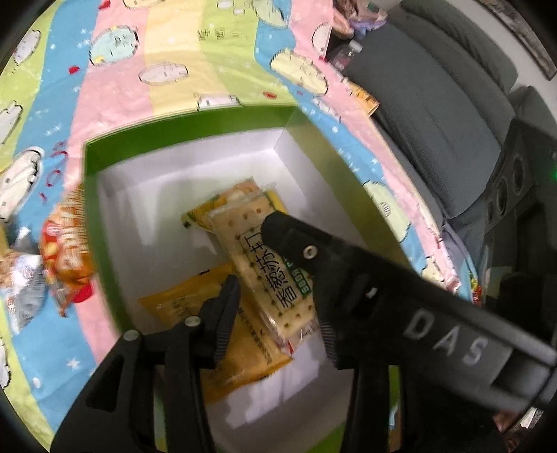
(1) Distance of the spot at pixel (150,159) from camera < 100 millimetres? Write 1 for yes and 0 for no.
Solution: 0
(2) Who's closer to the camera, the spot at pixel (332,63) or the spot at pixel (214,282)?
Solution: the spot at pixel (214,282)
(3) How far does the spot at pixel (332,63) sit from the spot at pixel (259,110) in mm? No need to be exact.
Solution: roughly 499 millimetres
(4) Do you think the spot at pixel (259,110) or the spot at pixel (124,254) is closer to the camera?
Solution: the spot at pixel (124,254)
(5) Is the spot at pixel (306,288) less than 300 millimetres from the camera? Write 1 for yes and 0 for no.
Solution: 1
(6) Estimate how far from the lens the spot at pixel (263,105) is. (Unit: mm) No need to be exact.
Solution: roughly 171 millimetres
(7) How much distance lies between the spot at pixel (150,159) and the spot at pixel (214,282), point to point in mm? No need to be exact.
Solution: roughly 115 millimetres
